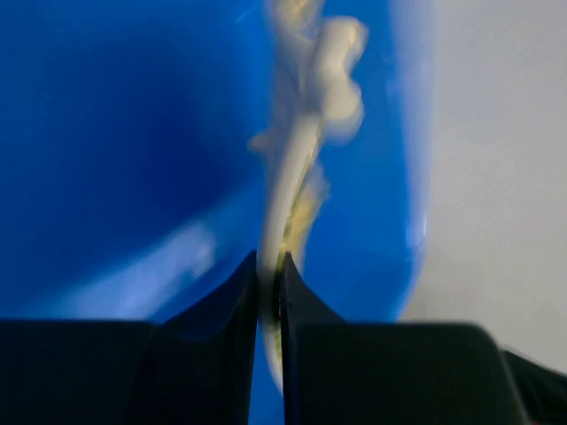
the surface at (358, 182) or the surface at (544, 81) in front ... the surface at (358, 182)
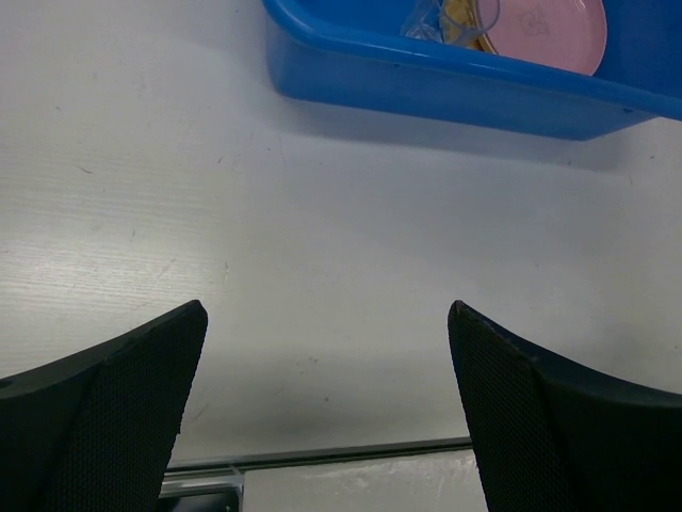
the surface at (86, 404) or the surface at (403, 112) in front ... the surface at (86, 404)
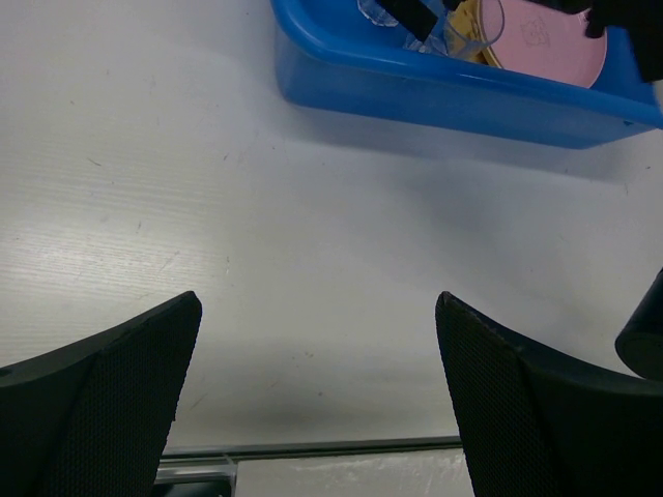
the surface at (520, 156) or the surface at (275, 322) in front ... the surface at (275, 322)
